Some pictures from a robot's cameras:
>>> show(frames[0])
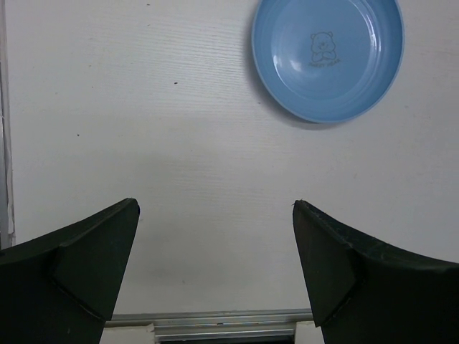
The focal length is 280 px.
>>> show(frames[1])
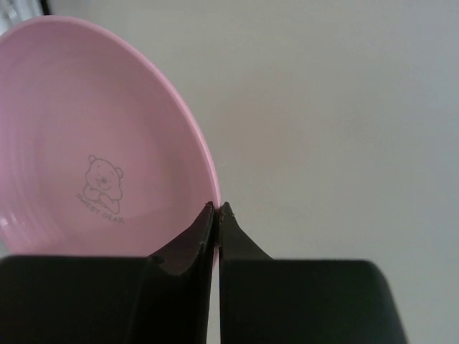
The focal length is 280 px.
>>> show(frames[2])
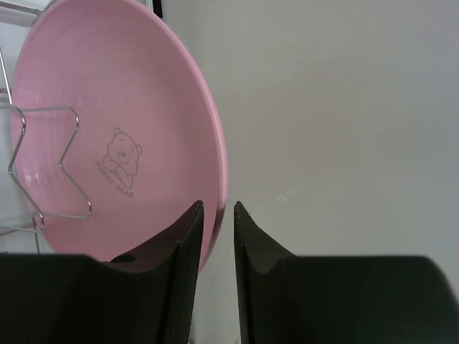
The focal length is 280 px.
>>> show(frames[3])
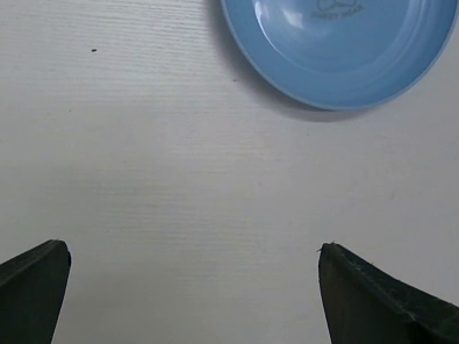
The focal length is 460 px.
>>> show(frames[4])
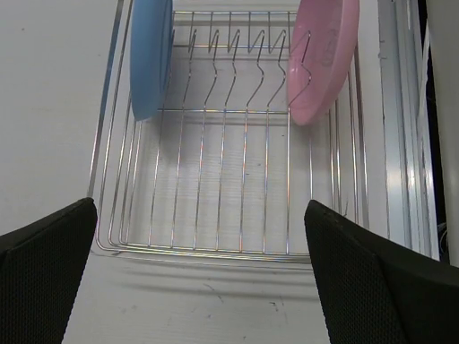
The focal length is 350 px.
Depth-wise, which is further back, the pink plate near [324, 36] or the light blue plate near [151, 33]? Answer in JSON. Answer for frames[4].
{"result": "pink plate"}
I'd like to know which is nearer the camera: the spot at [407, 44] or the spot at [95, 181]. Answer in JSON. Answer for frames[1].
{"result": "spot at [95, 181]"}
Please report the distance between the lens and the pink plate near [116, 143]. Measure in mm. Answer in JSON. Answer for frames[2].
{"result_mm": 189}
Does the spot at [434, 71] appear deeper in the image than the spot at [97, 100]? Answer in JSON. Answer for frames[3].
{"result": true}
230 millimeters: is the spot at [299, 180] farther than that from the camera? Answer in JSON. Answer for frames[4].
{"result": true}
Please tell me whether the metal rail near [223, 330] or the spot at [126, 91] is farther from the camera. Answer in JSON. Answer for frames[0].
{"result": "metal rail near [223, 330]"}
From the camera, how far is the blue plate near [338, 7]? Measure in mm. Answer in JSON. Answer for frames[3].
{"result_mm": 380}
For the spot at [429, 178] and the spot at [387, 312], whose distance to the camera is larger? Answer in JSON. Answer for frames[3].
{"result": "spot at [429, 178]"}
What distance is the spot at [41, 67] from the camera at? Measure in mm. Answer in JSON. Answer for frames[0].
{"result_mm": 329}
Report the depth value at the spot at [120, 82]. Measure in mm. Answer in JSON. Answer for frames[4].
{"result_mm": 545}
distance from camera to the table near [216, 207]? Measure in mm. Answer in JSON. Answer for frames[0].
{"result_mm": 380}
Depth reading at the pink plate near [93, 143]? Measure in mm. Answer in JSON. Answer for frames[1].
{"result_mm": 188}
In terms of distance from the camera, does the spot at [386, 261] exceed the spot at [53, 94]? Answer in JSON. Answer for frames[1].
{"result": true}
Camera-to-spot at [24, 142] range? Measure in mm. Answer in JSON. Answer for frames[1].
{"result_mm": 200}
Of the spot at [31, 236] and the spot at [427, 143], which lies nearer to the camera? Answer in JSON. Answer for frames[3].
{"result": "spot at [31, 236]"}
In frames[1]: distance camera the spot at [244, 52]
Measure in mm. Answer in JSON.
{"result_mm": 304}
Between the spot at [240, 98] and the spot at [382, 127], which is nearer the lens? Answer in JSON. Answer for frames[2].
{"result": "spot at [382, 127]"}
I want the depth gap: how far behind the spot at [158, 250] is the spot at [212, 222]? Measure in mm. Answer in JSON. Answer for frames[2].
{"result_mm": 65}
